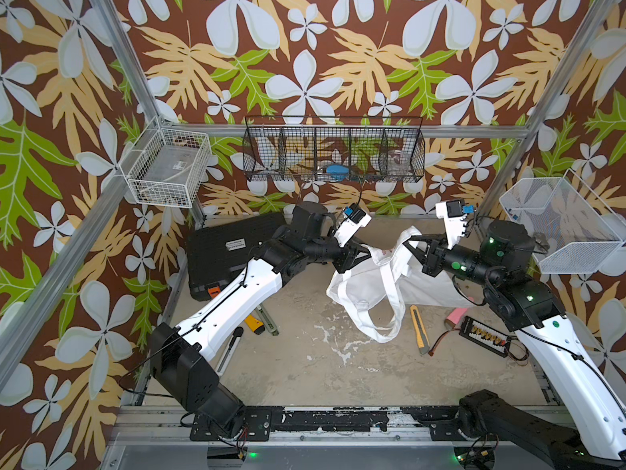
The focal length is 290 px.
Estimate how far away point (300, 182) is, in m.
1.150
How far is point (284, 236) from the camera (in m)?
0.586
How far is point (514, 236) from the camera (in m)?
0.466
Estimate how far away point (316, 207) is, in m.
0.587
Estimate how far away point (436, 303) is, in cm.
84.4
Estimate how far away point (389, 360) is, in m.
0.870
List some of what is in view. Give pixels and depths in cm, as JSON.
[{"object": "black wire basket", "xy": [371, 149], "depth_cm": 99.3}, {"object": "red black cable", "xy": [441, 336], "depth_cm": 90.9}]
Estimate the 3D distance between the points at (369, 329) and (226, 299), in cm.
36.9
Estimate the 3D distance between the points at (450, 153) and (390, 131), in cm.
25.7
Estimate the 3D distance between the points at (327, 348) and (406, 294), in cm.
28.7
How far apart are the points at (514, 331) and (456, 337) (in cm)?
47.4
